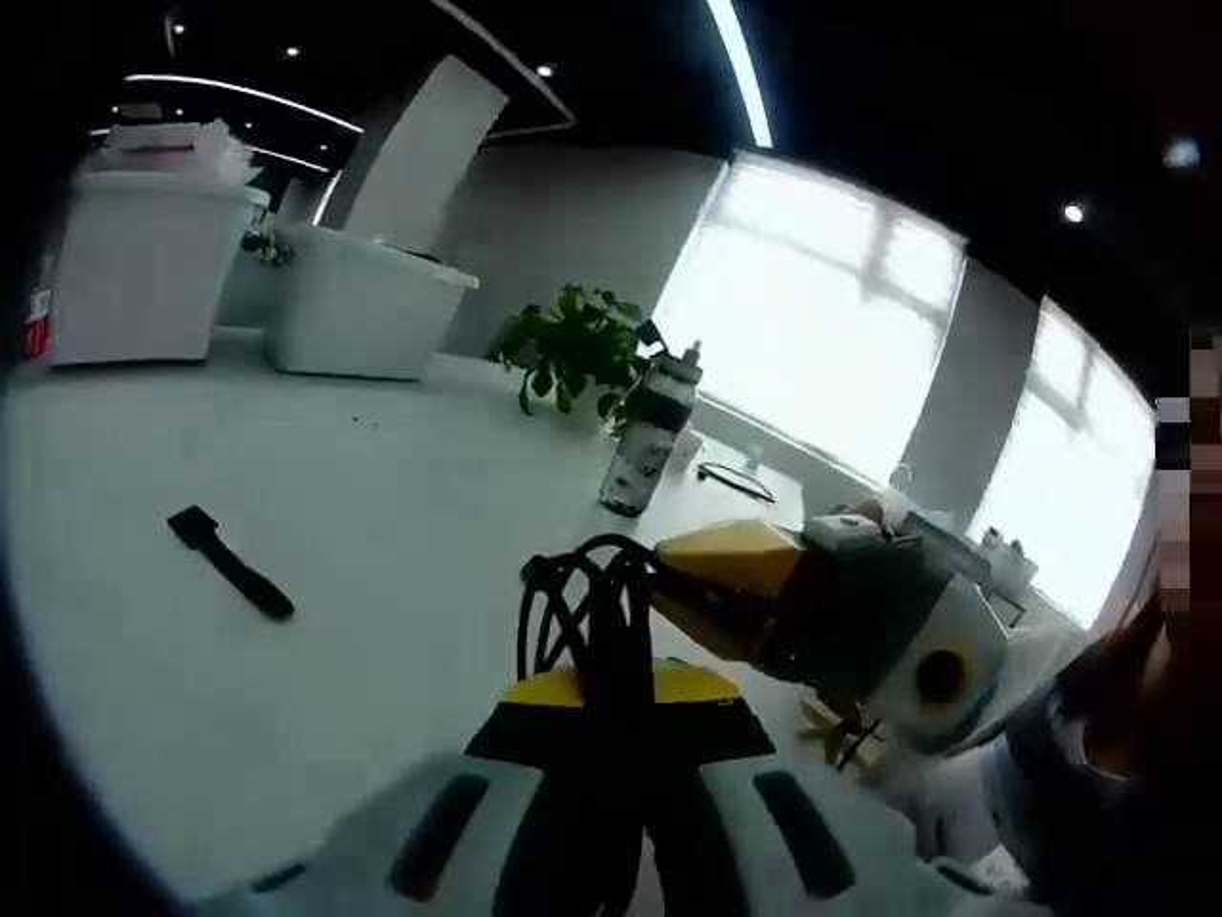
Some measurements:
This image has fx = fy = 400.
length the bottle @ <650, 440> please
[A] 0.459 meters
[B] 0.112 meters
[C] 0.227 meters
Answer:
C
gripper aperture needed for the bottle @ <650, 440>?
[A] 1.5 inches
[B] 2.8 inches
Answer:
B
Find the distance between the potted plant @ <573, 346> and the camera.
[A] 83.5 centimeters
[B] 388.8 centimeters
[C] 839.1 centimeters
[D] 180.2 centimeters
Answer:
A
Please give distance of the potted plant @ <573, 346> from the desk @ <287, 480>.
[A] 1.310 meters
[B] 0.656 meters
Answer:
B
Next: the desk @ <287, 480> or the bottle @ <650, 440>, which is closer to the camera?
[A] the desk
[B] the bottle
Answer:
A
